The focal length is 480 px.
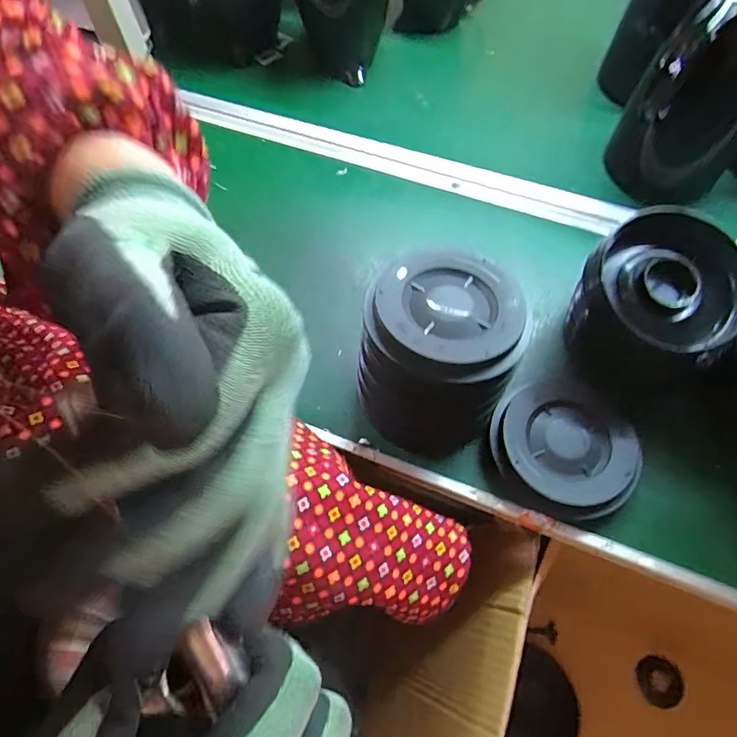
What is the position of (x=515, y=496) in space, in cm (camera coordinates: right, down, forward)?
(12.3, 10.6, 40.0)

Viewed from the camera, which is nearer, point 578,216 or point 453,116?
point 578,216

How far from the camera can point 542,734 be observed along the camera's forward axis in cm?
60.6

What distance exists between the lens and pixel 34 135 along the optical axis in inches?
7.31

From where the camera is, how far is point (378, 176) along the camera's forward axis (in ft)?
1.889

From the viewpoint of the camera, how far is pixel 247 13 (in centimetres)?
67.5

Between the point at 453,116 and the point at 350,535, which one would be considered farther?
the point at 453,116

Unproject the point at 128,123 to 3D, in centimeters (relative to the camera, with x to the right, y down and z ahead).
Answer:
(-10.2, -10.4, 20.5)

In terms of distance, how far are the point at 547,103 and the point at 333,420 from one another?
0.546 m

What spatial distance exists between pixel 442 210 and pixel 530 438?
0.286 metres

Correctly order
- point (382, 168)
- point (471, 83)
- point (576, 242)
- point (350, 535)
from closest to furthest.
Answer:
point (350, 535) → point (576, 242) → point (382, 168) → point (471, 83)

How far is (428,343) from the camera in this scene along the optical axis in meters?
0.331

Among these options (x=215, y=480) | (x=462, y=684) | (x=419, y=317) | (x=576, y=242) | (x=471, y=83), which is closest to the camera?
(x=215, y=480)

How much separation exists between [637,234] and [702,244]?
4.8 centimetres

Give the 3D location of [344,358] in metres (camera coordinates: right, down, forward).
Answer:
(-0.024, -0.009, 0.470)

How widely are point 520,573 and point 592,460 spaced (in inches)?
4.66

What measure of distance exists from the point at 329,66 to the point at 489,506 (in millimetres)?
650

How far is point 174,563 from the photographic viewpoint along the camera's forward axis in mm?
126

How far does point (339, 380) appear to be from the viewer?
46.0 cm

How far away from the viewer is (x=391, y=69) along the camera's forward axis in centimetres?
66.9

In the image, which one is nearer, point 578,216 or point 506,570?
point 506,570

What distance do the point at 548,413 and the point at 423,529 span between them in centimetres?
16.2

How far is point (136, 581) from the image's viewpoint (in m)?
0.122
